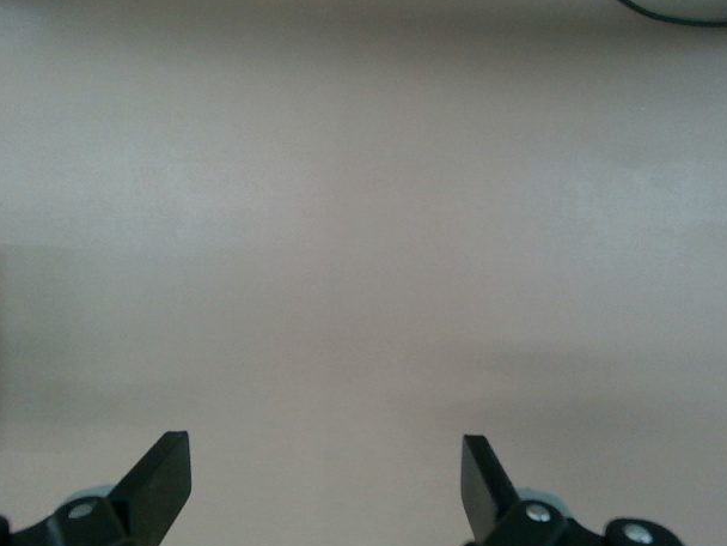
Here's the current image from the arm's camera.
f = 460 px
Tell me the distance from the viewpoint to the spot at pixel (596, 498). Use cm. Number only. 56.1
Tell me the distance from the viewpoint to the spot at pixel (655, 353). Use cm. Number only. 55.7
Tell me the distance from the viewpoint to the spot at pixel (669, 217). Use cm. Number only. 55.3
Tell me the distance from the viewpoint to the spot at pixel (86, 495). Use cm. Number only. 11.4
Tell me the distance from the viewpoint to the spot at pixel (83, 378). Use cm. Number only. 55.8
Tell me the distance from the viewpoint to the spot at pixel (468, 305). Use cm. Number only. 55.6
